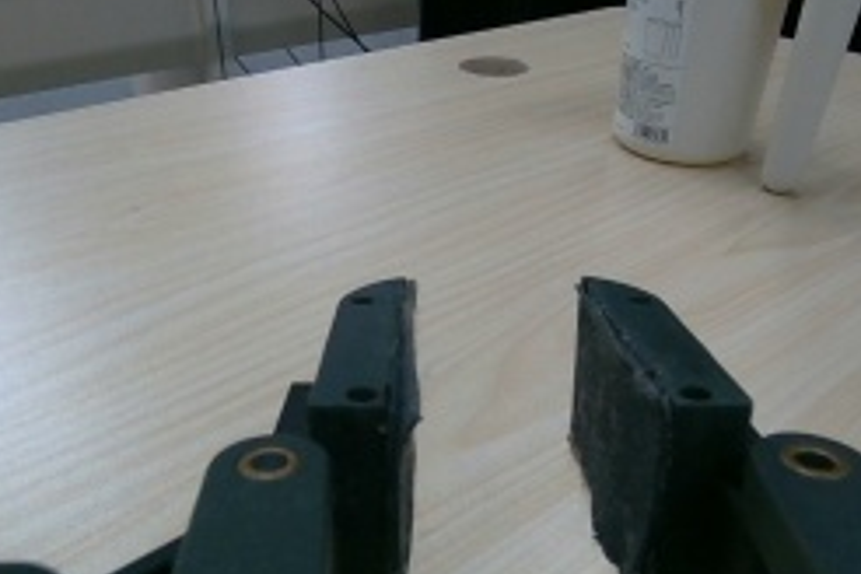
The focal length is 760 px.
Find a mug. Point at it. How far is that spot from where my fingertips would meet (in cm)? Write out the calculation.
Where the fingertips would meet: at (498, 337), depth ~ 11.4 cm
Mug: at (691, 54), depth ~ 34.9 cm
Forward = object depth - fingertip depth = 34.9 - 11.4 = 23.5 cm
Right of the fingertips ~ 10.9 cm
Down from the fingertips ~ -11.5 cm
Total distance = sqrt(forward**2 + right**2 + down**2) = sqrt(23.5**2 + 10.9**2 + (-11.5)**2) = 28.3 cm
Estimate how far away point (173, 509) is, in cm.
18.8
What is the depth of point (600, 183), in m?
0.36
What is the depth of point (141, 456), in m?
0.20
